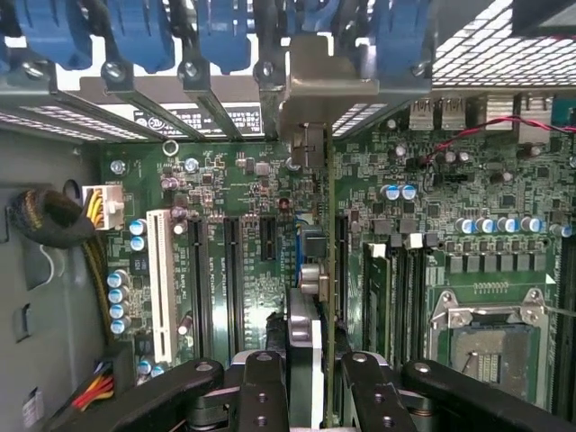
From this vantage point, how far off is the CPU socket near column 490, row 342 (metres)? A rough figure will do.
0.22 metres
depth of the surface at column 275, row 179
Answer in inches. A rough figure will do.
8 inches
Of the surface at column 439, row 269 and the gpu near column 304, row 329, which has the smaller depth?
the gpu near column 304, row 329
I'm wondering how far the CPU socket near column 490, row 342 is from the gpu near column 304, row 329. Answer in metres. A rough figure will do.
0.16 metres
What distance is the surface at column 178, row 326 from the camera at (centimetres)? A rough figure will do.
21 centimetres
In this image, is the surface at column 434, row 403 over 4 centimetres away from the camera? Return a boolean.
true
